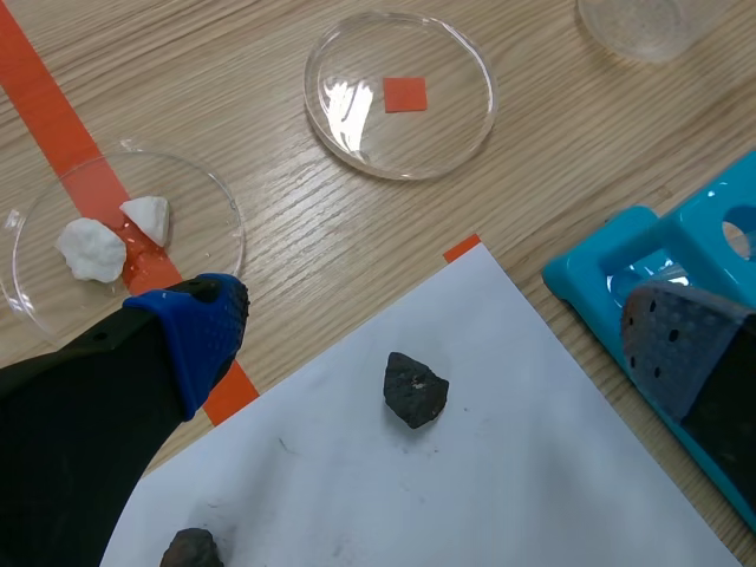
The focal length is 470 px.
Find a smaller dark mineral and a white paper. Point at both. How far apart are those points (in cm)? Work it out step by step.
Smaller dark mineral: pixel (414, 390), depth ≈ 17.5 cm
White paper: pixel (528, 475), depth ≈ 18.3 cm
Gap across the image ≈ 5.8 cm
Depth gap = 18.3 - 17.5 = 0.8 cm
Distance = √(gap across the image² + depth gap²) = √(5.8² + 0.8²) = 5.9 cm
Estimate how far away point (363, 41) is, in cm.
23.0
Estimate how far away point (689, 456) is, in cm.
19.2
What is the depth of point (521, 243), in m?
0.21
